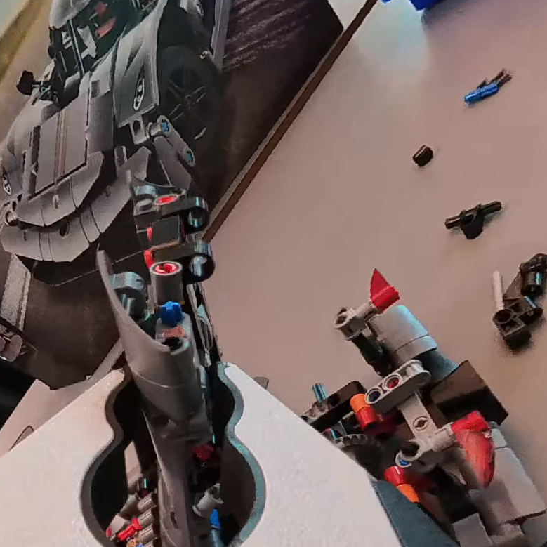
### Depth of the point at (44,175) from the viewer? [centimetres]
44.8 cm

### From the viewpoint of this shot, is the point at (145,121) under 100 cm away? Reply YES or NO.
YES

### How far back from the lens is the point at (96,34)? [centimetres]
46.5 cm

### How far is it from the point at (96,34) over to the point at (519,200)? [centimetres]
32.8 cm

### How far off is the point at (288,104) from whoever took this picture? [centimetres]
56.8 cm

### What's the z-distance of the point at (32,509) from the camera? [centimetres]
7.6 cm

